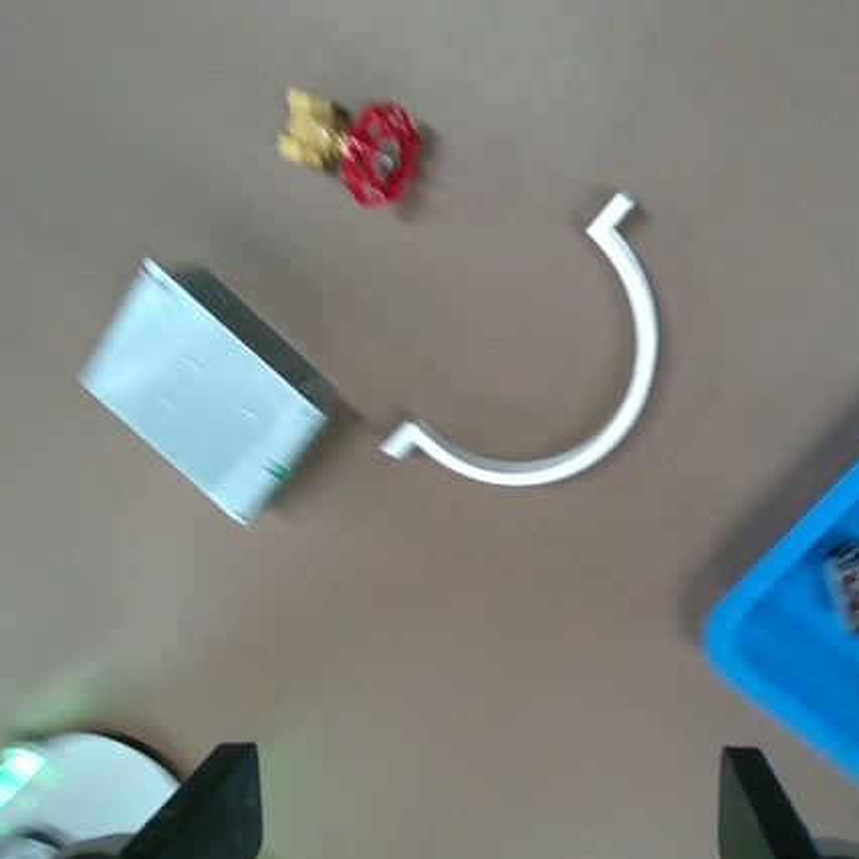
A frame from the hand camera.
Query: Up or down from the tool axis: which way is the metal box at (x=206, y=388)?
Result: up
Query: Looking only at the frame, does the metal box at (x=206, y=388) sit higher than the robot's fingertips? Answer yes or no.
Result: yes
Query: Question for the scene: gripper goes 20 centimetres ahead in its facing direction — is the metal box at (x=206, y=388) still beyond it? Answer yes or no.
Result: yes
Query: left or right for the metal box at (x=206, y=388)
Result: left
